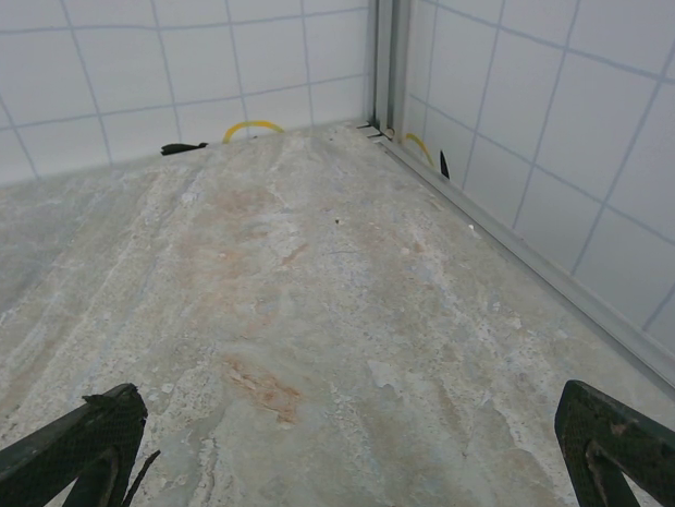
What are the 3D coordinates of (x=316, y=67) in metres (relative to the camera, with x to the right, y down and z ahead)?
(-0.024, -0.212, 0.483)

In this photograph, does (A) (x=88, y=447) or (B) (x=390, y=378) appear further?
(B) (x=390, y=378)

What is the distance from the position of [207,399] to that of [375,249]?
150 millimetres

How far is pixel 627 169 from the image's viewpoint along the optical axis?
0.279m

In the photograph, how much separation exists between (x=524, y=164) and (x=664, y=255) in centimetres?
13.0

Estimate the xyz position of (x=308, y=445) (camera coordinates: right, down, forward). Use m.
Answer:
(-0.013, 0.087, 0.194)

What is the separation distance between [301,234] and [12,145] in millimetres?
314

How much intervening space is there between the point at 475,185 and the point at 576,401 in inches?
14.55

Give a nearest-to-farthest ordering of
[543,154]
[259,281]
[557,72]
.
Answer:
[259,281] < [557,72] < [543,154]

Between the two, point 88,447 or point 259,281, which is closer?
point 88,447

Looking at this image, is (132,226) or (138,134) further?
(138,134)

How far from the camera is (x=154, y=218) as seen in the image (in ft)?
1.112

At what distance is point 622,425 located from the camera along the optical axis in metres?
0.073

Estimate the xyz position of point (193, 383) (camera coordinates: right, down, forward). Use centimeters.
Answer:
(-7.5, 6.7, 22.1)

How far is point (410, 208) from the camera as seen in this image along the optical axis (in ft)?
1.127

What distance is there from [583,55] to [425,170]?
170 millimetres

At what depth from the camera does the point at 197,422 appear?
0.203m

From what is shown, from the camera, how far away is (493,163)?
0.397 meters

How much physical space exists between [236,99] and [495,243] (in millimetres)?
322

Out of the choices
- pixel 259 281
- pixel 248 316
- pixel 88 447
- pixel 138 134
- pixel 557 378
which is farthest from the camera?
pixel 138 134

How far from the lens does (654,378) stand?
0.221 meters

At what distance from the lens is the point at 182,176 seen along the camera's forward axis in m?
0.394

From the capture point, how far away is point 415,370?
22.4cm
